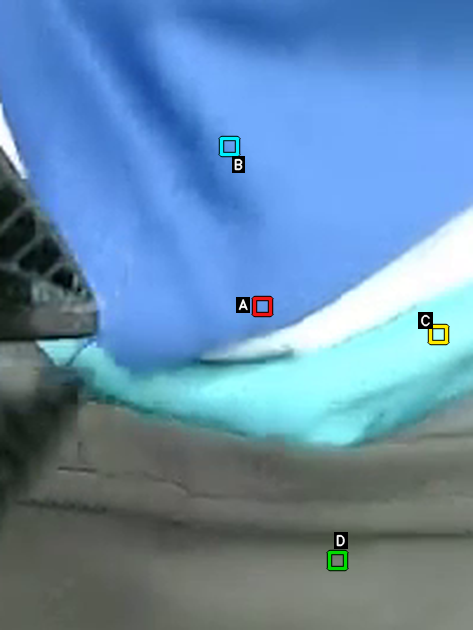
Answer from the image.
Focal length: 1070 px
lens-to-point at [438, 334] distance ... 15.1 centimetres
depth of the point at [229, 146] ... 13.8 centimetres
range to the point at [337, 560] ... 16.6 centimetres
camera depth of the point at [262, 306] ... 13.9 centimetres
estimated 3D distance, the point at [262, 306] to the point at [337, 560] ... 4.9 centimetres
